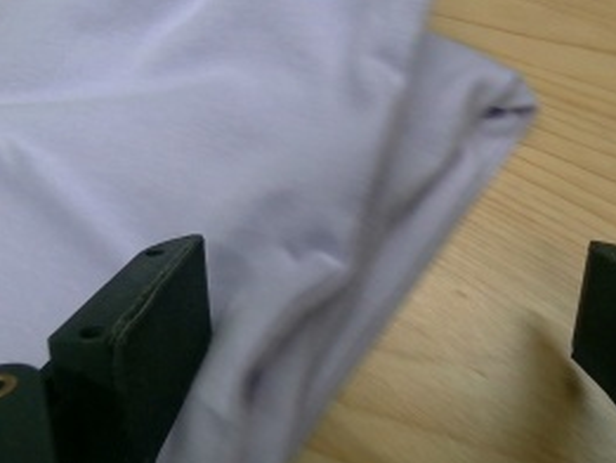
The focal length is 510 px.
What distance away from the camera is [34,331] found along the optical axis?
0.112 meters

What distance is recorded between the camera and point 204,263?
0.299ft

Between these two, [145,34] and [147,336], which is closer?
[147,336]

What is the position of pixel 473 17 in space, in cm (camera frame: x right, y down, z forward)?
(5.0, -6.5, 15.2)

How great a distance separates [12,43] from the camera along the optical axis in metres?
0.139

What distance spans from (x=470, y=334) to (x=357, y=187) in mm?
41

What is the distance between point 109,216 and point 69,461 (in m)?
0.061

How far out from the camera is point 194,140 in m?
0.127

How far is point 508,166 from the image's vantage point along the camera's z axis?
126 mm

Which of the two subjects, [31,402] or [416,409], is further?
[416,409]

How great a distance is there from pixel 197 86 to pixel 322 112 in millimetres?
35

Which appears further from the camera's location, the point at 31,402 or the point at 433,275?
the point at 433,275

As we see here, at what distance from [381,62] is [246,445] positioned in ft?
0.306

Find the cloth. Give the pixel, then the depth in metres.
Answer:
(105, 102), 0.133 metres

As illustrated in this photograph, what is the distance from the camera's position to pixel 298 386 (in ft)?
0.322

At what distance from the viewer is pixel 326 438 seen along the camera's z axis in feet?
0.329

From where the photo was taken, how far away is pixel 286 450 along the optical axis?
0.096m

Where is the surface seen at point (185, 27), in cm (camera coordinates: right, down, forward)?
(-3.1, -5.3, 13.5)
